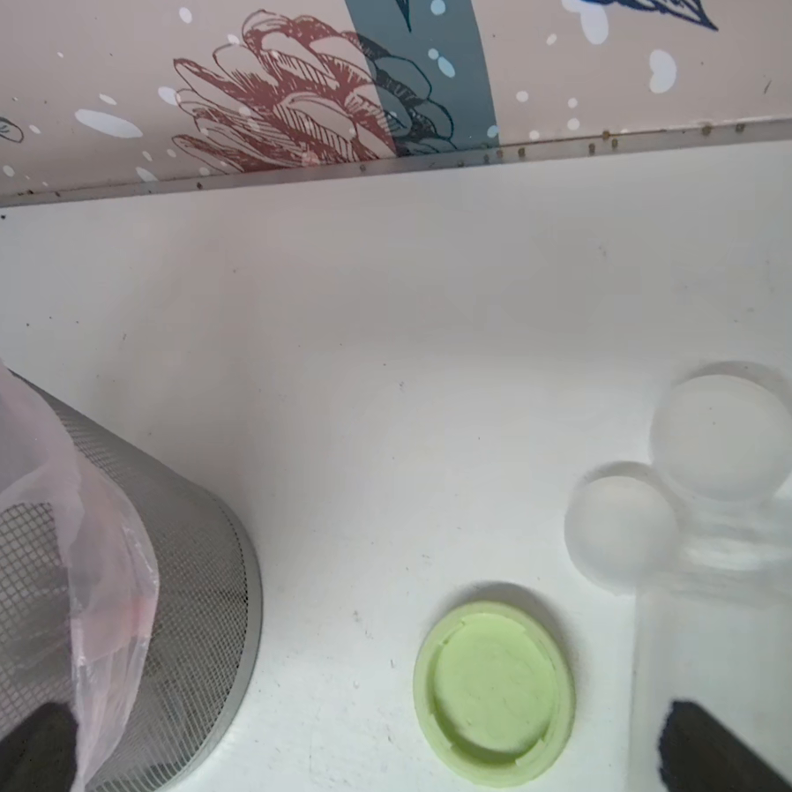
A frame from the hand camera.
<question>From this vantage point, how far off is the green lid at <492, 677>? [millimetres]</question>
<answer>From the lens, the green lid at <492, 677> is about 308 mm away.</answer>
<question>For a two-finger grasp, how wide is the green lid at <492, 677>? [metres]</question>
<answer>In reality, the green lid at <492, 677> is 0.078 m wide.</answer>
